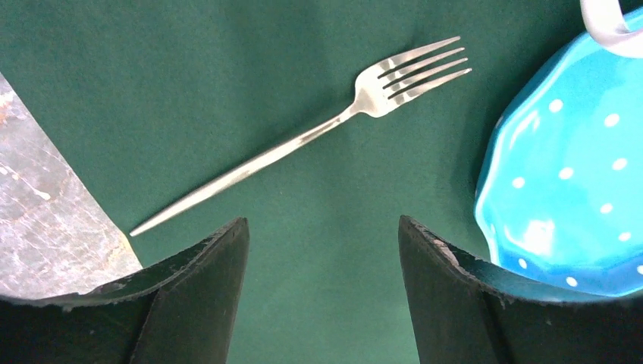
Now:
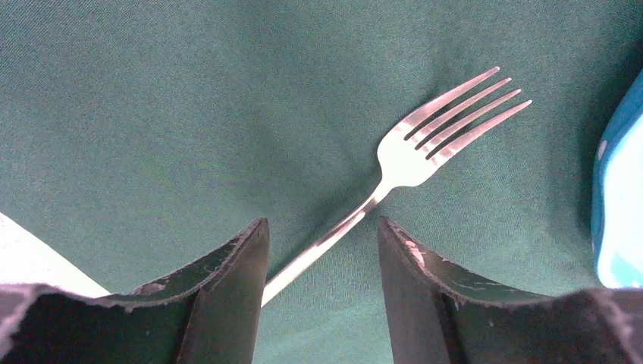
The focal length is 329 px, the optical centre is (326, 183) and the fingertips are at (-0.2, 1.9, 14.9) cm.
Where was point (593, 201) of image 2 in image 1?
[482, 166]
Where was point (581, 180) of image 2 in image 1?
[479, 145]
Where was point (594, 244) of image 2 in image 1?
[474, 199]
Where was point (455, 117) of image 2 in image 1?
[418, 69]
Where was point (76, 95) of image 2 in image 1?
out of view
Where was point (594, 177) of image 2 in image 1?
[488, 145]
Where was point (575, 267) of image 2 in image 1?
[459, 213]
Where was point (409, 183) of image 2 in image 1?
[369, 113]
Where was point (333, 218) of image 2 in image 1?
[308, 123]
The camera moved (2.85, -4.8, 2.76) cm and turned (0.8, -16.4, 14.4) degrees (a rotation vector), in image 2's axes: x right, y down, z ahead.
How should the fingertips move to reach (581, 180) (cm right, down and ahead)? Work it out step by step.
Match in image 1: (479, 145)
Lens distortion: small
With the camera's turn undone = (479, 145) rotated by (-0.8, 16.4, -14.4) degrees = (595, 85)
Parallax in y = 85 − 180 = -95 px
Pixels from centre = 85 − 183 = -98 px
Depth = (focal length × move down − pixels from centre × move ahead) ÷ parallax = (329 × (-4.8) − (-98) × 2.76) ÷ (-95) = (-1579.2 − (-270.48)) ÷ (-95) = -1308.72 ÷ (-95) = 13.8 cm
Right of the camera = (x − centre x) × depth ÷ focal length = (581 − 326) × 13.8 ÷ 329 = 10.7 cm
Down from the camera = (y − centre y) × depth ÷ focal length = (180 − 183) × 13.8 ÷ 329 = -0.1 cm
Offset = (right, down, depth) − fingertips = (10.7, -0.1, 13.8) − (-0.2, 1.9, 14.9) = (10.9, -2.0, -1.1) cm
If I closed now, would that point be between the fingertips? no
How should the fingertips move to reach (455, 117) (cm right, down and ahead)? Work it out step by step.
Match in image 1: (418, 69)
Lens distortion: small
With the camera's turn undone = (418, 69) rotated by (-0.8, 16.4, -14.4) degrees = (493, 27)
Parallax in y = 27 − 117 = -90 px
Pixels from centre = 27 − 183 = -156 px
Depth = (focal length × move down − pixels from centre × move ahead) ÷ parallax = (329 × (-4.8) − (-156) × 2.76) ÷ (-90) = (-1579.2 − (-430.56)) ÷ (-90) = -1148.64 ÷ (-90) = 12.8 cm
Right of the camera = (x − centre x) × depth ÷ focal length = (455 − 326) × 12.8 ÷ 329 = 5.0 cm
Down from the camera = (y − centre y) × depth ÷ focal length = (117 − 183) × 12.8 ÷ 329 = -2.6 cm
Offset = (right, down, depth) − fingertips = (5.0, -2.6, 12.8) − (-0.2, 1.9, 14.9) = (5.2, -4.5, -2.1) cm
If I closed now, would that point be between the fingertips? no
